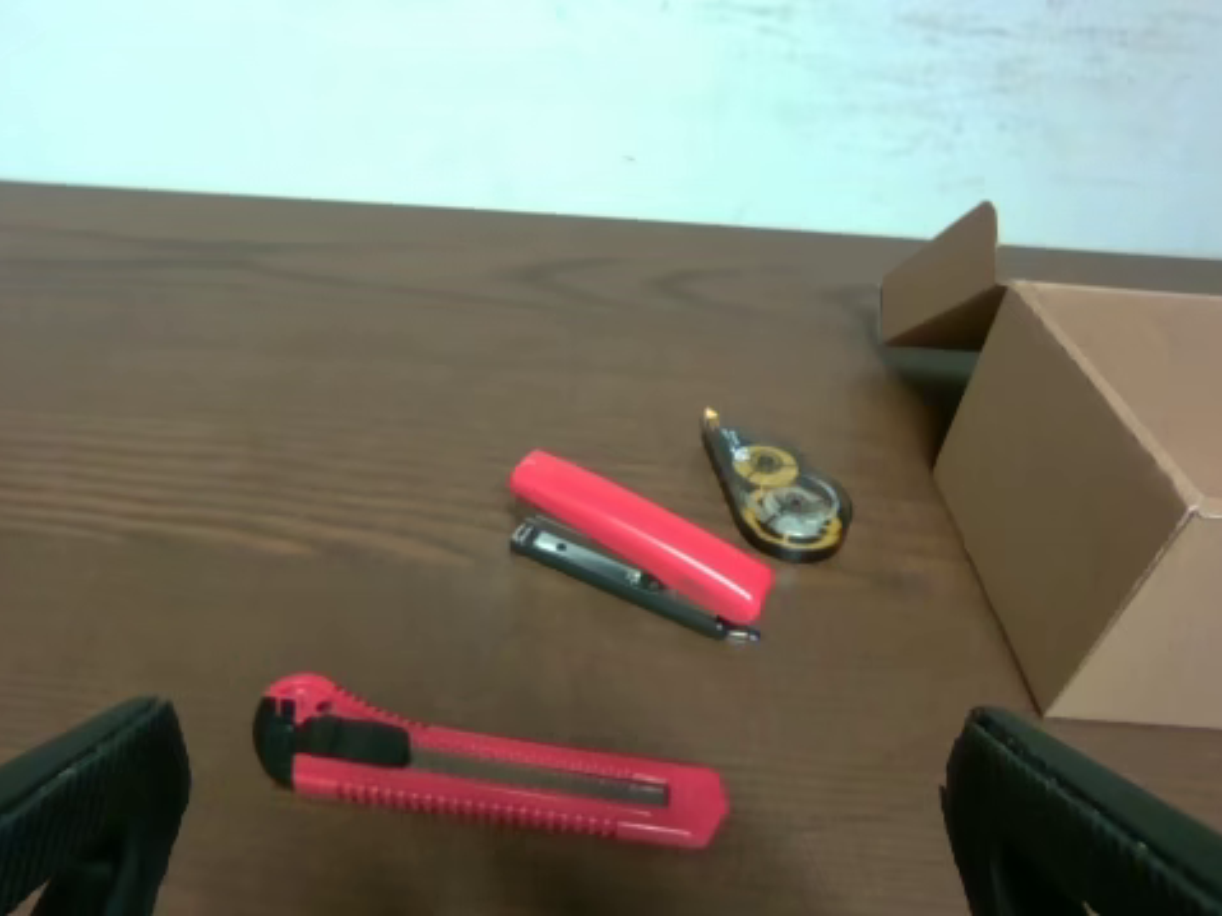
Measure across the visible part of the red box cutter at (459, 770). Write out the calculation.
Real span: about 14.0 cm
Edge pixels: (257, 722), (713, 831)
Span in pixels = sqrt((713 - 257)^2 + (831 - 722)^2) = 469 px
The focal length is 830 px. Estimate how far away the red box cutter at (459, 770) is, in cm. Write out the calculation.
Distance = focal length * real span / span in pixels = 830 * 14.0 / 469 = 24.8 cm
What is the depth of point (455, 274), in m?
0.52
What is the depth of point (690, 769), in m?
0.25
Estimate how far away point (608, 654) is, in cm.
29.6
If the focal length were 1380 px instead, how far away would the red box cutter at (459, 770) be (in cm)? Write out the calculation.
Distance = focal length * real span / span in pixels = 1380 * 14.0 / 469 = 41.2 cm
